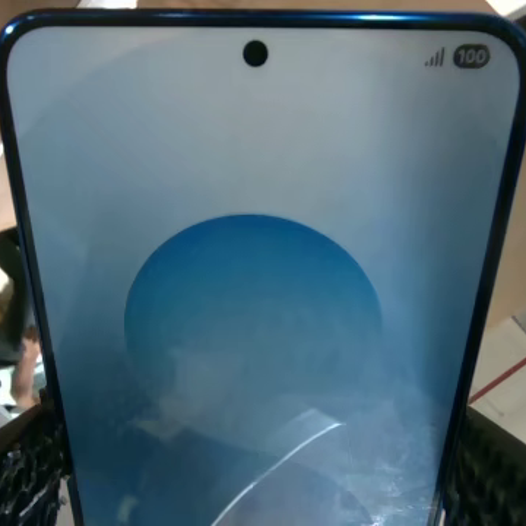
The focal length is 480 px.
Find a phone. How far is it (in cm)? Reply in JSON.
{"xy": [263, 155], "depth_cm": 7.1}
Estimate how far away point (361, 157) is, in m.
0.07
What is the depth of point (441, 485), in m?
0.09
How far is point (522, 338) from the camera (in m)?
3.51
